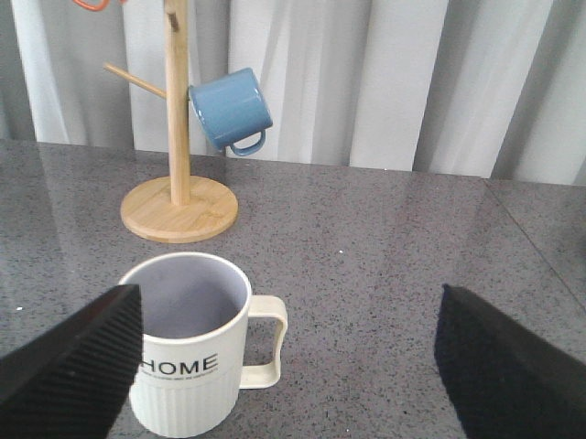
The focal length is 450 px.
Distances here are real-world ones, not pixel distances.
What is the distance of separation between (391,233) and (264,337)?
0.219 meters

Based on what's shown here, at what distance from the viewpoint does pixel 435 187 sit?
63.5cm

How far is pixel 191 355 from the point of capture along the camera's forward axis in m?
0.255

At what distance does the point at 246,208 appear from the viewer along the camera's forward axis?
544mm

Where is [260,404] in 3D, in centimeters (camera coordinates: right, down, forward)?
(-2.1, 14.2, 32.9)

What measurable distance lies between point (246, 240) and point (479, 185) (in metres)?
0.364

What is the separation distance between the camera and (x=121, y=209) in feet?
1.650

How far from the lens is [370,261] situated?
1.585ft

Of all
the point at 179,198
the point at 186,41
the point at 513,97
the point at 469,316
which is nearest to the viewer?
the point at 469,316

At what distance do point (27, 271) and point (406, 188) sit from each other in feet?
1.506

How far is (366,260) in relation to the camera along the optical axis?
1.584 feet

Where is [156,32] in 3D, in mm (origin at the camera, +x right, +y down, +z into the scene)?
(-164, -216, 557)

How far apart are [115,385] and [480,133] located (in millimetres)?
635

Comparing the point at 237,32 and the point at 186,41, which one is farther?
the point at 237,32

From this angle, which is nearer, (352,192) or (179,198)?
(179,198)

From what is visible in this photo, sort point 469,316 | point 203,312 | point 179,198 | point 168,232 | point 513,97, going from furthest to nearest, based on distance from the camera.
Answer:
1. point 513,97
2. point 179,198
3. point 168,232
4. point 203,312
5. point 469,316

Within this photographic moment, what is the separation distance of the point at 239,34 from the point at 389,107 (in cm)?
22.1

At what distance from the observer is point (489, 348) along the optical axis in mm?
92

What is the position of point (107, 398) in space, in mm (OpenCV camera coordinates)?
(-39, 41, 98)

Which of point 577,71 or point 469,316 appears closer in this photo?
point 469,316

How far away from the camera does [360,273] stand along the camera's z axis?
0.464 meters

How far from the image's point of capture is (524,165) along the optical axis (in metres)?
0.686

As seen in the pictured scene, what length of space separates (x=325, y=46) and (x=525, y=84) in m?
0.281
